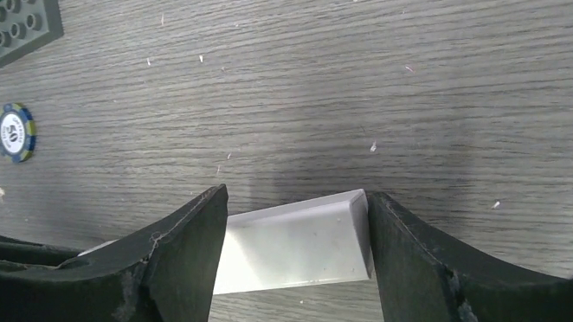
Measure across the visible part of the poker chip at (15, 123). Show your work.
Real span ≈ 3.9 cm
Opposite edges: (15, 103), (15, 162)
Span in the image = 162 - 103 = 59 px
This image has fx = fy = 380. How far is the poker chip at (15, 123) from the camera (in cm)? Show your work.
Distance = focal length · real span / span in the image = 380 · 3.9 / 59 = 25.1 cm
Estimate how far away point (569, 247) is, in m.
0.13
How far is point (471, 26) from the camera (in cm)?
13.4
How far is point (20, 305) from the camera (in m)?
0.05
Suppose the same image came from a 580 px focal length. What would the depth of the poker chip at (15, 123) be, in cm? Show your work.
Distance = focal length · real span / span in the image = 580 · 3.9 / 59 = 38.3 cm
